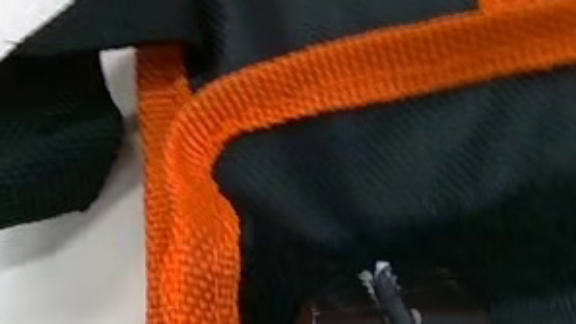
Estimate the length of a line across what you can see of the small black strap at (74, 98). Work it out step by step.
Actual size ≈ 2.1 cm
Endpoints: (8, 55), (123, 131)
Size in the image = sqrt((123 - 8)^2 + (131 - 55)^2) = 138 px
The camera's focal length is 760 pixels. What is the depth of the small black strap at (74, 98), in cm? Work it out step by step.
Distance = focal length * actual size / size in the image = 760 * 2.1 / 138 = 11.6 cm
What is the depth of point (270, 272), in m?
0.10
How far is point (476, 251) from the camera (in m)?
0.10
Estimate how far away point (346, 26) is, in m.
0.12
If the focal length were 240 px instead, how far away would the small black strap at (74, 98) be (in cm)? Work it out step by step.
Distance = focal length * actual size / size in the image = 240 * 2.1 / 138 = 3.7 cm
